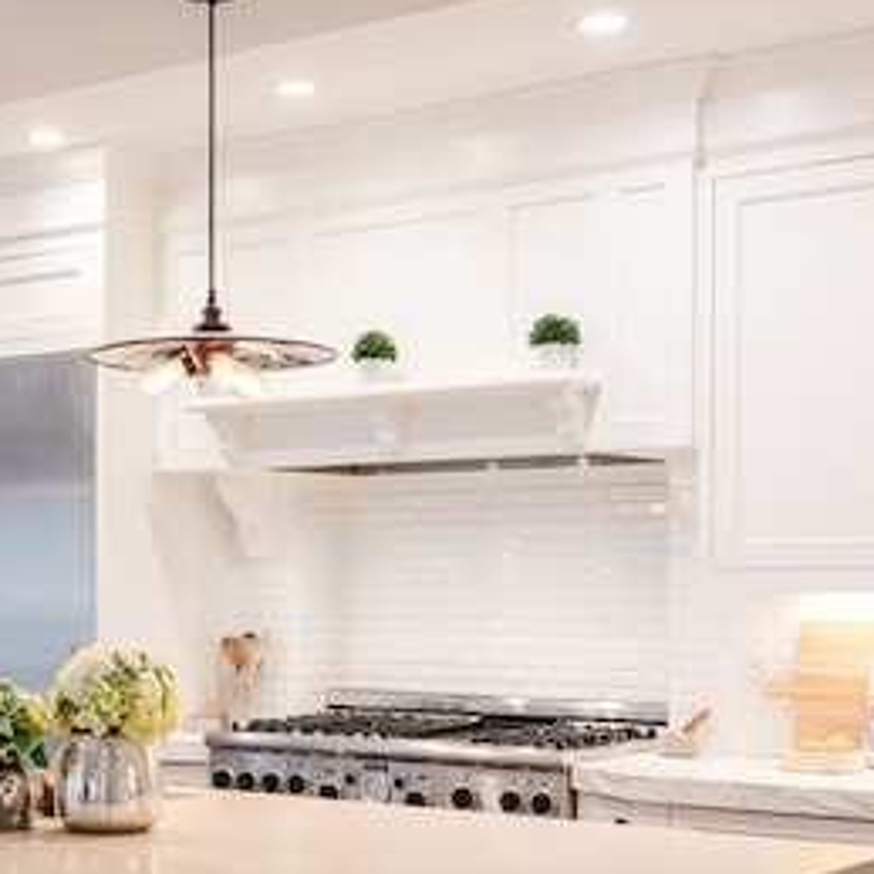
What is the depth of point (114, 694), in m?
3.336
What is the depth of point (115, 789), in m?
3.416
